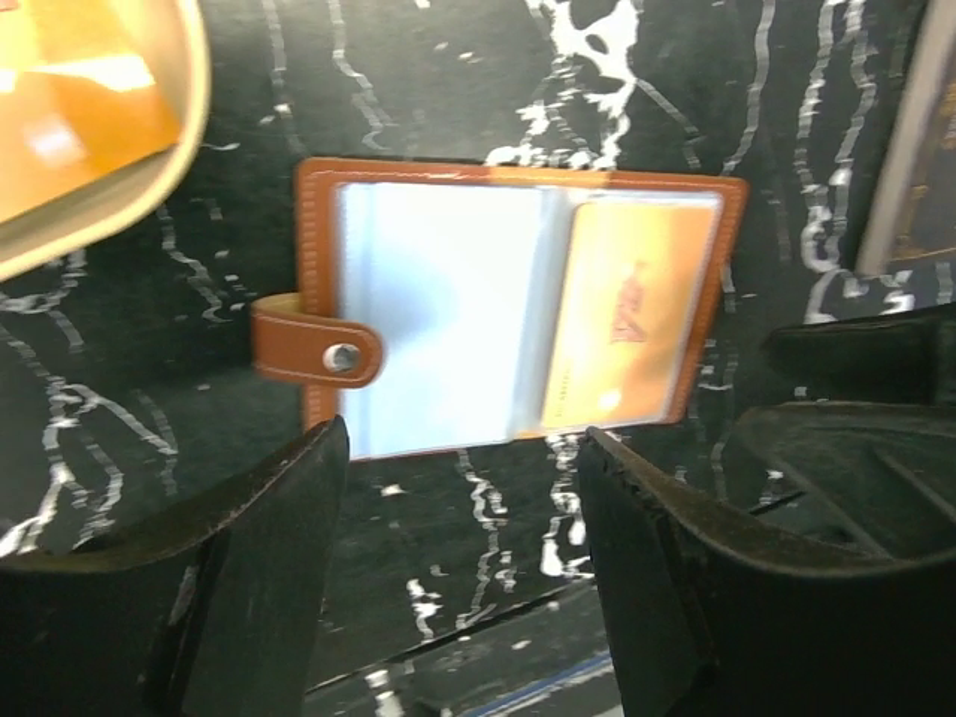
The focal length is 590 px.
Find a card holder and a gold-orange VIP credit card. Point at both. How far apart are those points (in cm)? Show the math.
Card holder: at (475, 305), depth ~ 19.7 cm
Gold-orange VIP credit card: at (638, 257), depth ~ 20.6 cm
Difference across the image ~ 6.0 cm
Depth difference = 20.6 - 19.7 = 0.9 cm
Straight-line distance = sqrt(difference across the image**2 + depth difference**2) = sqrt(6.0**2 + 0.9**2) = 6.1 cm
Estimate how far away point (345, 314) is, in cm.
18.5
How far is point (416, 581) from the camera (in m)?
0.258
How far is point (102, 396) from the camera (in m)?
0.177
